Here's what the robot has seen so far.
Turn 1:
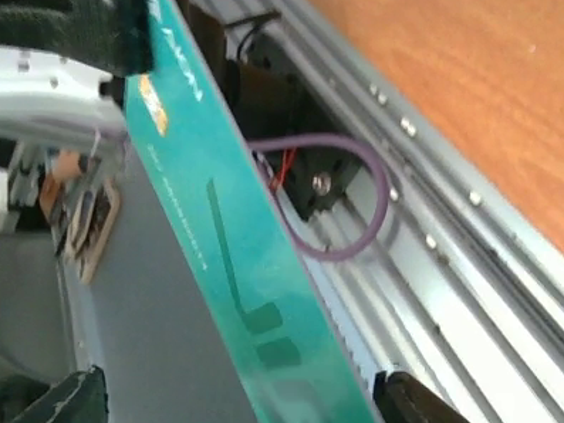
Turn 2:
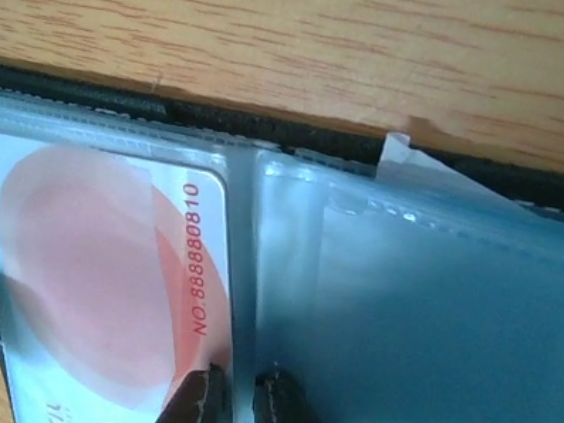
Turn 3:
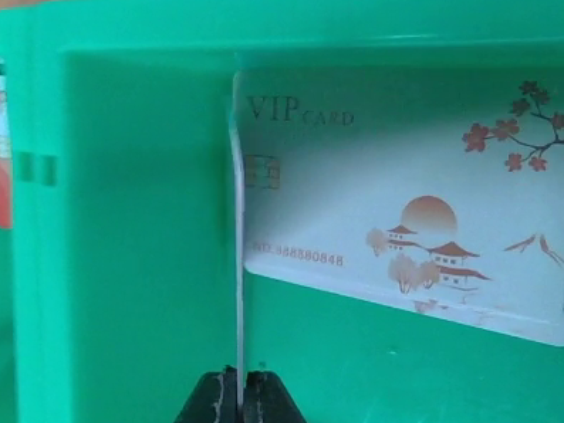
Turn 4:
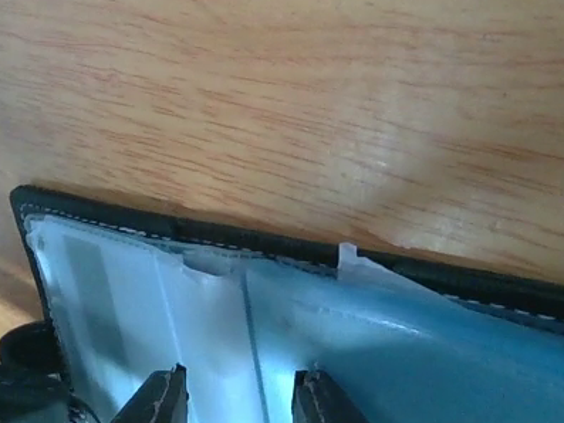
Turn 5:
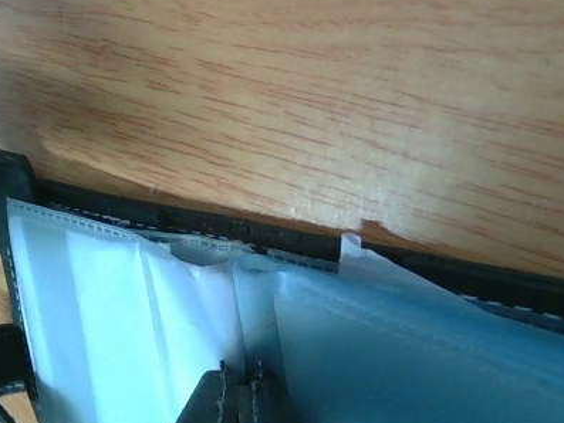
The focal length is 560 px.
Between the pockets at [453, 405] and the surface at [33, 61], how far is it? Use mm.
95

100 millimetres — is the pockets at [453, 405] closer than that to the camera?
Yes

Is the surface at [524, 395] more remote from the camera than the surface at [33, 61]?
No

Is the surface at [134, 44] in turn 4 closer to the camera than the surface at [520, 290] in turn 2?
No

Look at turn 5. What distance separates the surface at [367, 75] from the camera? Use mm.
70

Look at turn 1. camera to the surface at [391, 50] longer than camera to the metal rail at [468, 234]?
Yes

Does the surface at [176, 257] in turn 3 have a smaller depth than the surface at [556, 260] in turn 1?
Yes

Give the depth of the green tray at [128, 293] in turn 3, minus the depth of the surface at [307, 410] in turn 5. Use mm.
48

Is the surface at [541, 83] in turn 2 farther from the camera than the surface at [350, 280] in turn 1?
No

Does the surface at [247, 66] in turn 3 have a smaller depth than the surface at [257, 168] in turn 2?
No

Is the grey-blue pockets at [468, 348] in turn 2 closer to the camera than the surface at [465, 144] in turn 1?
Yes

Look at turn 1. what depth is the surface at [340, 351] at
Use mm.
68

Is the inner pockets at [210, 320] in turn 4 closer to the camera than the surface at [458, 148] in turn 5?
No

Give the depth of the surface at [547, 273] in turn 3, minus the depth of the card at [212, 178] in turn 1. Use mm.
45

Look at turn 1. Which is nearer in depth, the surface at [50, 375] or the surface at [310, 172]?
surface at [310, 172]

